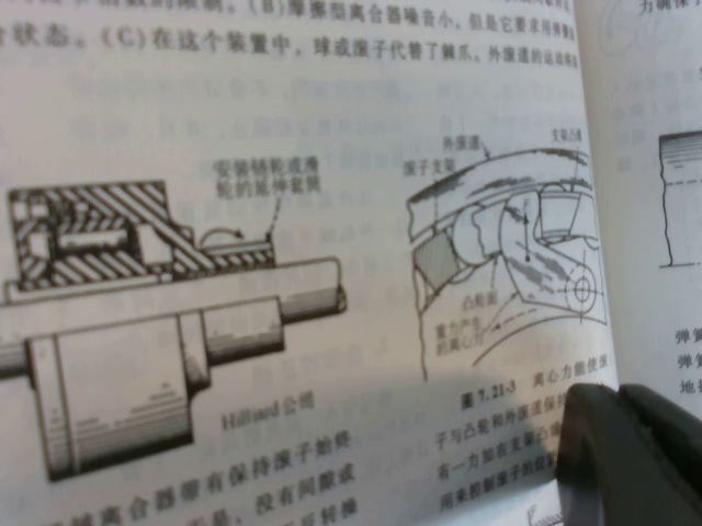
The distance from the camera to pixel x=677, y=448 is nine centimetres.
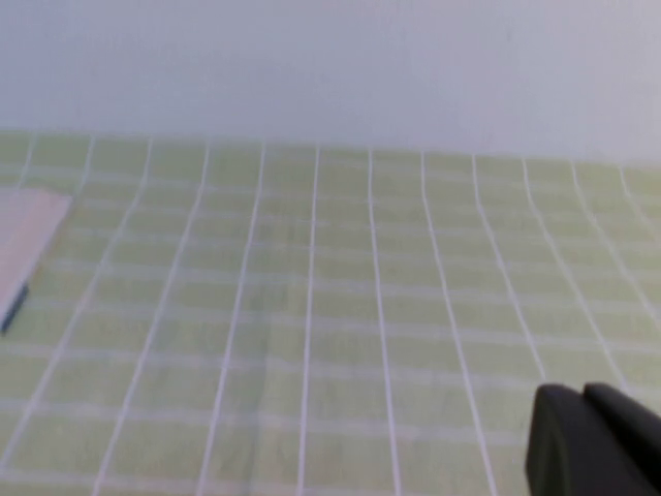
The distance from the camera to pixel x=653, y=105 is fifty-nine centimetres.
